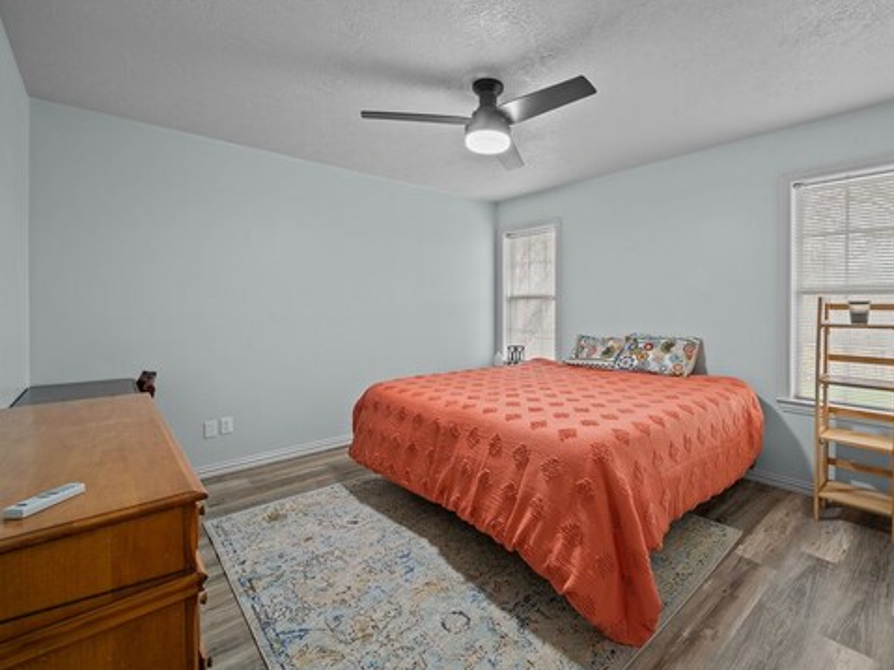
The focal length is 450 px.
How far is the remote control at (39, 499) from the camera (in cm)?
92.8
